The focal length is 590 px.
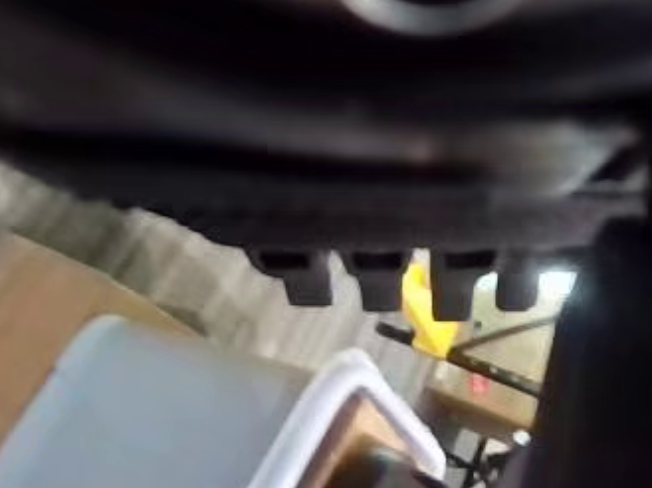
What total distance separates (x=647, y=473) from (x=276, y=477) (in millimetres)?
450

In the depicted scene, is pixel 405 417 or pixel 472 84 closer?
pixel 472 84

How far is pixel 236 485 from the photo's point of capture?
18.57 inches

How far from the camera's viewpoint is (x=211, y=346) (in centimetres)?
56.5

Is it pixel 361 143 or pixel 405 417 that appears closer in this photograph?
pixel 361 143

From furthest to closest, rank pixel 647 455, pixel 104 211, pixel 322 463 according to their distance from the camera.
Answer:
1. pixel 104 211
2. pixel 322 463
3. pixel 647 455

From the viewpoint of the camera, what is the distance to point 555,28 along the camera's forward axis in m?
0.05

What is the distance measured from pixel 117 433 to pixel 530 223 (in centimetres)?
57.3

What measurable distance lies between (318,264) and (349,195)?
4.2 centimetres

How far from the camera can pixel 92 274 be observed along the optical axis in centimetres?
69.9

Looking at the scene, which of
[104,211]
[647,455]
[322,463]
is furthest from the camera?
[104,211]

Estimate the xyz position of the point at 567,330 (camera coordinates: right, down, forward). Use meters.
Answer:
(0.025, 0.009, 0.058)

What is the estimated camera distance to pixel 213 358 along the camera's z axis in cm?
55.6

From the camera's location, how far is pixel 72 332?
2.191ft

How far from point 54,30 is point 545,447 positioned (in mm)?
59

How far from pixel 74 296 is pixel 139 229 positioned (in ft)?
1.15

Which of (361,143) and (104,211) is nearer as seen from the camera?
(361,143)

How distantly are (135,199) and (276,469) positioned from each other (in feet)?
1.43

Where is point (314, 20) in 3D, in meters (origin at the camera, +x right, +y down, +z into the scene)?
(-0.001, -0.017, 0.051)

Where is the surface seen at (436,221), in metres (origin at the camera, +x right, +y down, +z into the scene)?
(0.013, -0.003, 0.070)

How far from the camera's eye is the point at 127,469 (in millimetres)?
539

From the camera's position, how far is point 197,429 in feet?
1.71

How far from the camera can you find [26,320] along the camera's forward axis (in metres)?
0.70
